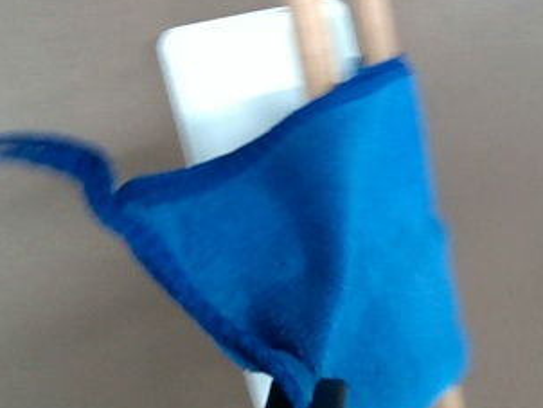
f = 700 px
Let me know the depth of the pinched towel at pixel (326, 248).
20.5 centimetres
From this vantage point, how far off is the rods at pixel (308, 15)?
25.4 centimetres
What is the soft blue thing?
A cloth or small towel
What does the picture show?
A blue cloth, partly held up by a dark gripper at the bottom edge, drapes over two light wooden rods and a white flat object on a brownish surface.
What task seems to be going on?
Moving a cloth with a gripper
